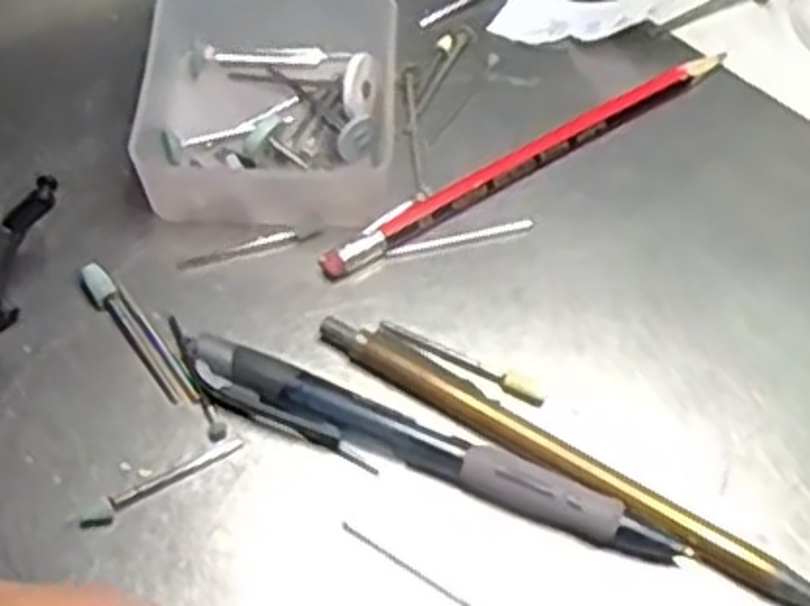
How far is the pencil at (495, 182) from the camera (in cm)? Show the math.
Edge pixels: (324, 273), (719, 55)
Actual span across the view ≈ 13.7 cm
Span in pixels = √((719 - 324)² + (273 - 55)²) = 451 px
Focal length ≈ 1180 px
Depth = focal length × actual span / span in pixels = 1180 × 13.7 / 451 = 35.8 cm
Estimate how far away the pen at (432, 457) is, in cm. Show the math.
Edge pixels: (184, 360), (676, 546)
Actual span across the view ≈ 13.6 cm
Span in pixels = √((676 - 184)² + (546 - 360)²) = 526 px
Depth = focal length × actual span / span in pixels = 1180 × 13.6 / 526 = 30.5 cm
